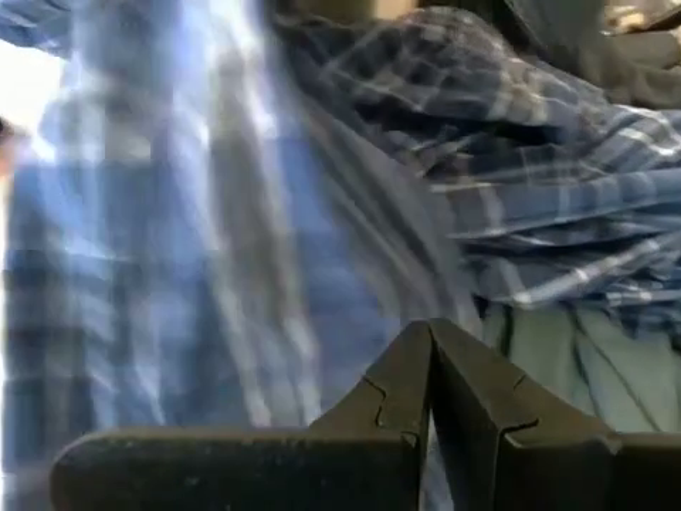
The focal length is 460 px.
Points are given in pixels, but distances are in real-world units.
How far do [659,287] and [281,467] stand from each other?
28.3cm

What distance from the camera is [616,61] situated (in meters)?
0.34

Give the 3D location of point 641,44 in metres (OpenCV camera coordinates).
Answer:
(0.264, -0.185, 0.379)

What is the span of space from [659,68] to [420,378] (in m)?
0.40

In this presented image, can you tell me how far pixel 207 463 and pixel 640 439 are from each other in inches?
1.29

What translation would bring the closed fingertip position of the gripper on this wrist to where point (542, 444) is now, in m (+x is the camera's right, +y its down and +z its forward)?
(0.002, 0.001, -0.060)

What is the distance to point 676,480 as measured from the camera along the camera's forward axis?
0.106 ft

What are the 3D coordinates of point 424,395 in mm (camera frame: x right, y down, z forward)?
(13, 21, 68)

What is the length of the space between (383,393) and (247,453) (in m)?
0.04

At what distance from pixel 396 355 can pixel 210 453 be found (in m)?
0.05

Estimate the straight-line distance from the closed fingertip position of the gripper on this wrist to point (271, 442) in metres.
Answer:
0.08

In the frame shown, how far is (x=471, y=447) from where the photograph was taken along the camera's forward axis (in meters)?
0.07

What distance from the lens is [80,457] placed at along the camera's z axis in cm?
3.6

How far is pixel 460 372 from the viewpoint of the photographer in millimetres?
75

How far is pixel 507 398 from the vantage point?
0.211 ft

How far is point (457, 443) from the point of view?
78 millimetres

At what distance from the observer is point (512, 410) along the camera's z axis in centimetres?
6.1

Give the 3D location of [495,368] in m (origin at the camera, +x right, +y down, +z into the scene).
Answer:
(0.026, 0.019, 0.075)

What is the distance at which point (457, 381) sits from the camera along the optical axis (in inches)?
2.99
